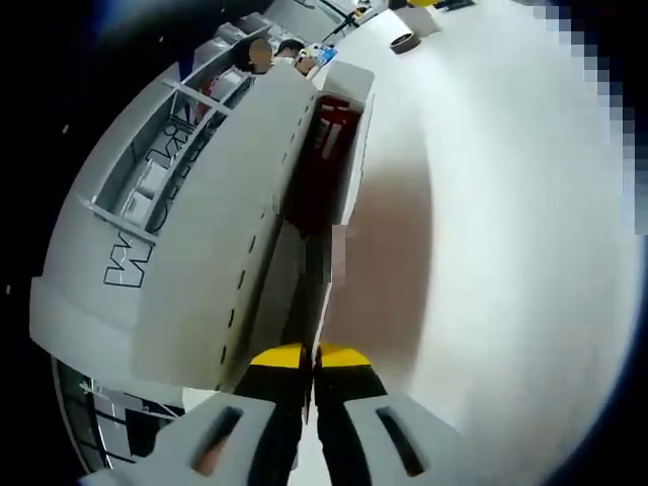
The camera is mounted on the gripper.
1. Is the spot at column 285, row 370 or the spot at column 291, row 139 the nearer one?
It's the spot at column 285, row 370.
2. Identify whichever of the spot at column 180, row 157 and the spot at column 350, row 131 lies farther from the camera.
The spot at column 180, row 157 is the farther one.
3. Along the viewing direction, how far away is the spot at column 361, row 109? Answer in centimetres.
Its depth is about 16.4 centimetres.
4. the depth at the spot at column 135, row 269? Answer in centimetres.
About 165.5 centimetres from the camera.
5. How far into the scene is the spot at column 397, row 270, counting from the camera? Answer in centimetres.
About 17.4 centimetres.
